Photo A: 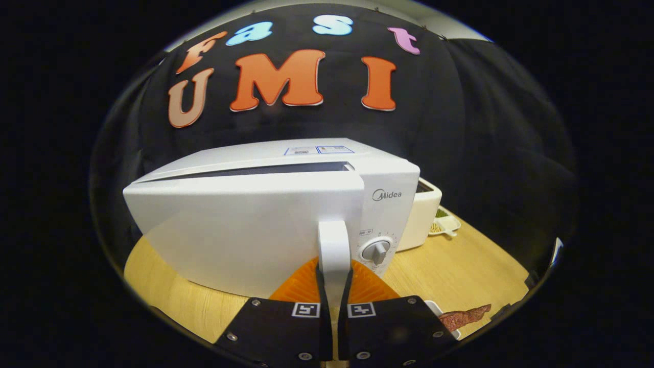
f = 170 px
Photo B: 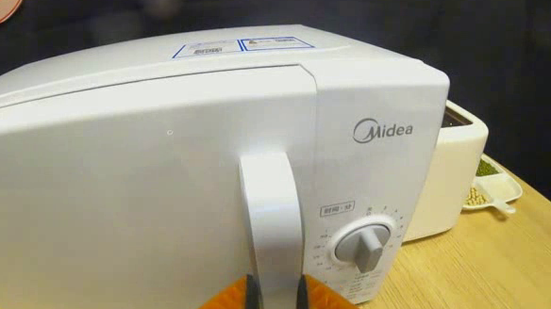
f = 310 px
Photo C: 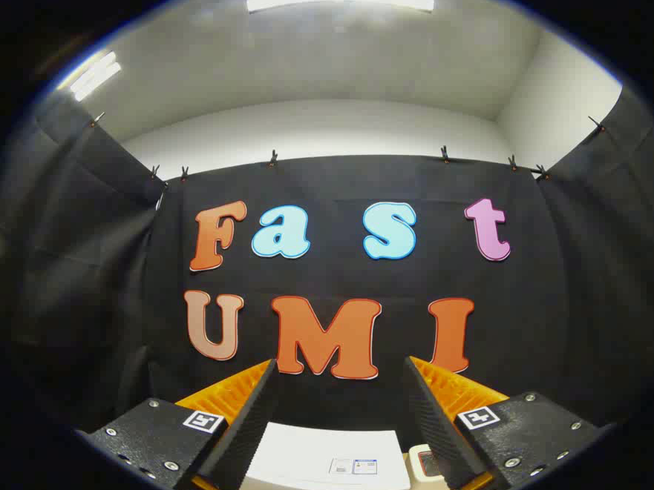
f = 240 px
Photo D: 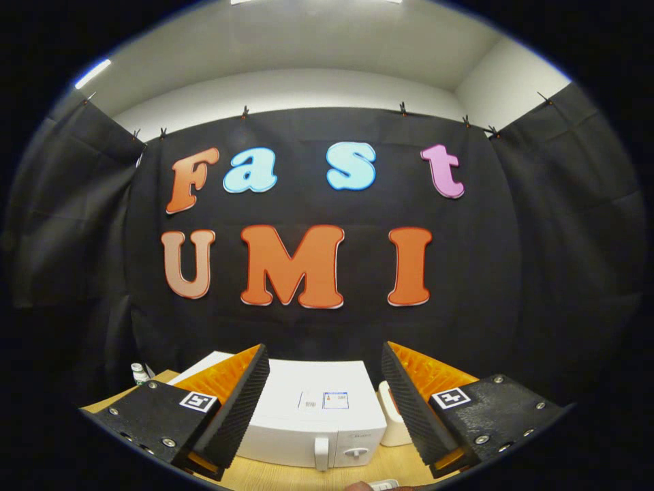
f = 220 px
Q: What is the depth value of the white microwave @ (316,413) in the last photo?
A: Approx. 9.6 inches.
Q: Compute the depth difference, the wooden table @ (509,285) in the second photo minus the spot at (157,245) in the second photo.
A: Approx. 4.1 inches.
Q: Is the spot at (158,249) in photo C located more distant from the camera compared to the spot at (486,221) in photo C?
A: Yes.
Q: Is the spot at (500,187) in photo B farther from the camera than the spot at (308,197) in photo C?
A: No.
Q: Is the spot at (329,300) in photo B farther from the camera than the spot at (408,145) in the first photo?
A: No.
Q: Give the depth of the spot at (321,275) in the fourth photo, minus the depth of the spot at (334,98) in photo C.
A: -51.2 inches.
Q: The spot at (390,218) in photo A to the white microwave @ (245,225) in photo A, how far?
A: Approx. 5.6 inches.
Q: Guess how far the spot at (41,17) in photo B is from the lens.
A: Approx. 17.2 inches.
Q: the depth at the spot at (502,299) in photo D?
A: Approx. 25.4 inches.
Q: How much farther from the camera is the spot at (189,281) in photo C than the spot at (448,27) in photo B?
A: 10.8 inches.
